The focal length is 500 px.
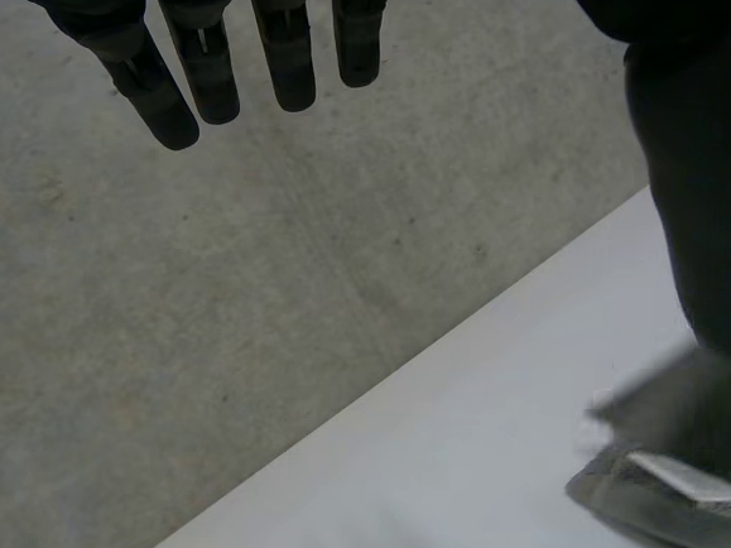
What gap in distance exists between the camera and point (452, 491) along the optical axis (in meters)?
0.365

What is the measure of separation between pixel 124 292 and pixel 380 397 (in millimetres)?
334

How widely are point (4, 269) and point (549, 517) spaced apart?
58.4cm

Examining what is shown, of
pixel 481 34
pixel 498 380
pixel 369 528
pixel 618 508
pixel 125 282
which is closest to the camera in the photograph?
pixel 618 508

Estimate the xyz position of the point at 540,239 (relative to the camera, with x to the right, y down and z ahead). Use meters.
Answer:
(0.286, -0.057, 0.802)

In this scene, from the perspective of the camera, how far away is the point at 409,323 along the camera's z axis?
70.9 cm

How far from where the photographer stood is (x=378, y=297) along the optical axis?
27.37 inches

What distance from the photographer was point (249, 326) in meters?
0.631

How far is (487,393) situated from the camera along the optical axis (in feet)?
1.573

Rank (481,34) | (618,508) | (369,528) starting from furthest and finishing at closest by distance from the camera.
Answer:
(481,34) → (369,528) → (618,508)

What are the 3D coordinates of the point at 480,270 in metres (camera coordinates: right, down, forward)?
(0.176, -0.005, 0.757)

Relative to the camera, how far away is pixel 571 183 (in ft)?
2.732

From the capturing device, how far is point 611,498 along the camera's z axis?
0.276 m

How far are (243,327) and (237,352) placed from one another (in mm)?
32

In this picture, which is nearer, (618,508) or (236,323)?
(618,508)

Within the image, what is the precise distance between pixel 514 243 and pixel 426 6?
391 mm

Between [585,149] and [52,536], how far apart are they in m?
0.931

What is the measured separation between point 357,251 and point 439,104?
0.879 ft

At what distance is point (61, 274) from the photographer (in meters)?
0.563

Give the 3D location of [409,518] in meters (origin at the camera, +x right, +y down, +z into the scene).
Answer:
(0.033, 0.180, 0.364)

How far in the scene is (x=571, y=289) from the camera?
0.619m

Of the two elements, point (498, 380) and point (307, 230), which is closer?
point (498, 380)

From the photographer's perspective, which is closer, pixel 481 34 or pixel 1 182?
pixel 1 182
